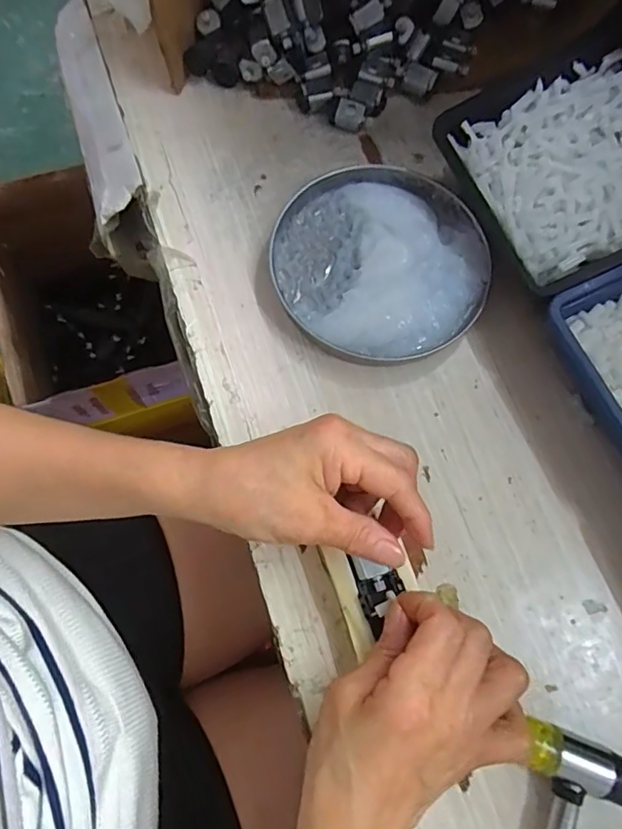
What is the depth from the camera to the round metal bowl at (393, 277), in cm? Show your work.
Edges: (269, 265), (491, 265)
Physical size across the view ≈ 15.1 cm
Apparent size = 491 − 269 = 222 px
Focal length ≈ 540 px
Distance = focal length × physical size / apparent size = 540 × 15.1 / 222 = 36.7 cm
